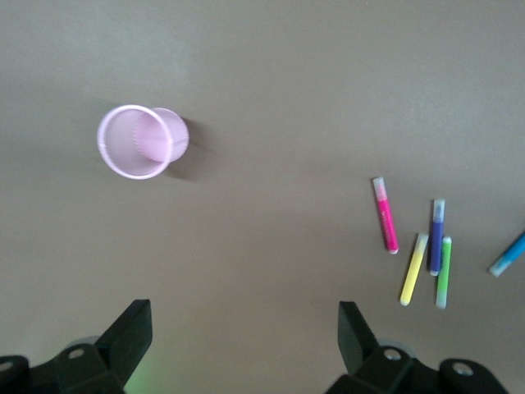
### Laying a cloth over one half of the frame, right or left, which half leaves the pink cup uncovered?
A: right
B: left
A

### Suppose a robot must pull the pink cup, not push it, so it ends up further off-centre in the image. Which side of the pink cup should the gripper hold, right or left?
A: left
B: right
A

